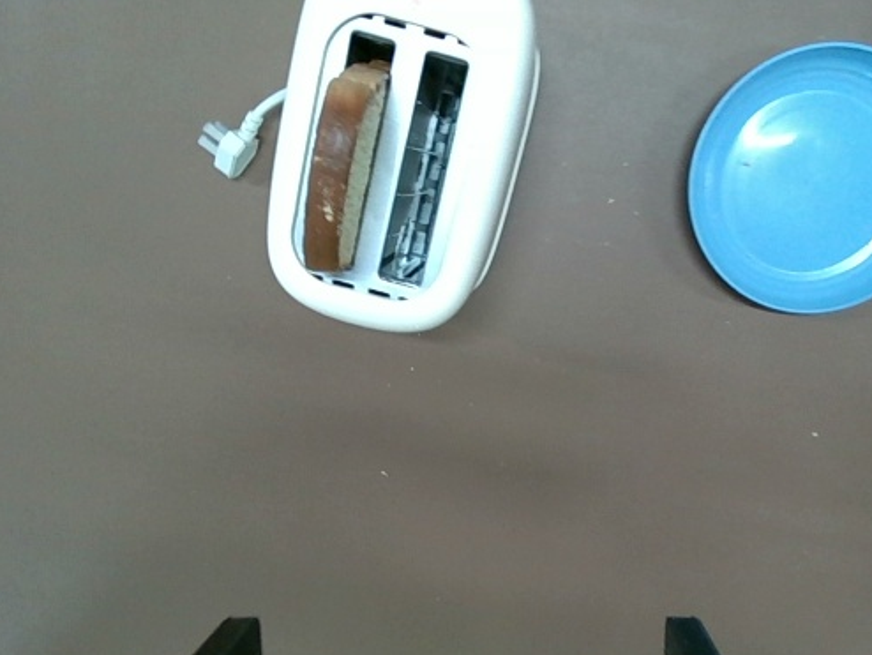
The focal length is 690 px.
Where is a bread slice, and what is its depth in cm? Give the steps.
Pixel: (352, 105)
Edges: (320, 269), (361, 63)
Size in pixels = √((361 - 320)² + (269 - 63)²) = 210 px
True size ≈ 10.8 cm
Distance from the camera = focal length · true size / size in pixels = 690 · 10.8 / 210 = 35.5 cm
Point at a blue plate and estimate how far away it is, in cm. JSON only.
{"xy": [826, 158], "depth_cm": 52.3}
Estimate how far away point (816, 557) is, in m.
0.625
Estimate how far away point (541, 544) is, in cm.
62.6
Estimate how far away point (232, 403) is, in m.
0.595
